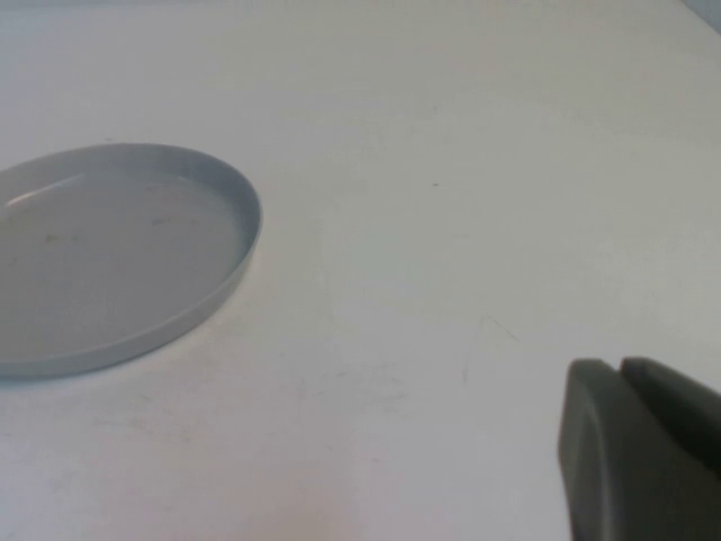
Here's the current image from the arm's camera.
**Question:** Depth reading at pixel (x=685, y=263)? In cm, please. Leave out the unit.
**Answer:** 41.1

**Question:** How far is pixel (x=335, y=504) from me, looking through this camera? In cm, please. Leave out the unit.
**Answer:** 29.5

**Question:** What distance is there between pixel (x=189, y=260) and pixel (x=644, y=426)? In cm, please. Leave out the unit.
**Answer:** 36.5

**Question:** Distance of pixel (x=208, y=411) from the lens? In cm, please. Leave out the unit.
**Answer:** 33.5

**Question:** Which one is closer to the lens, pixel (x=644, y=426) or pixel (x=424, y=135), in this image?
**Answer:** pixel (x=644, y=426)

**Question:** What's the distance from my viewpoint to pixel (x=592, y=438)? In cm, please. Leave out the unit.
**Answer:** 10.4

**Question:** what is distance of pixel (x=189, y=260) to the camera
In cm, please. Leave out the unit.
**Answer:** 42.6

